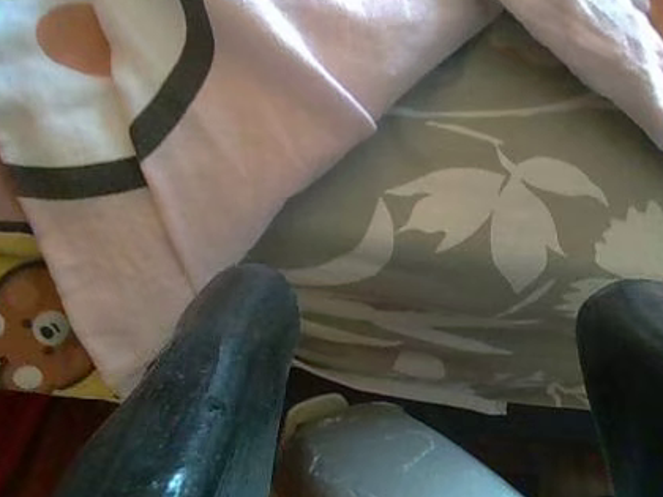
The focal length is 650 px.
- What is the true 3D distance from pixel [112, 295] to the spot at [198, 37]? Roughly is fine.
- Approximately 94 mm.
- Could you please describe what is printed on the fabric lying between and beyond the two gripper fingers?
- It has a print of pale leaves and plant shapes.
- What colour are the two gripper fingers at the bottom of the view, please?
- The gripper fingers are black.
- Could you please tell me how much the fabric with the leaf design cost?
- I can't tell its price from the photo.
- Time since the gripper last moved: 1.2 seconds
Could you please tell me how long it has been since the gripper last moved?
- 1.2 seconds
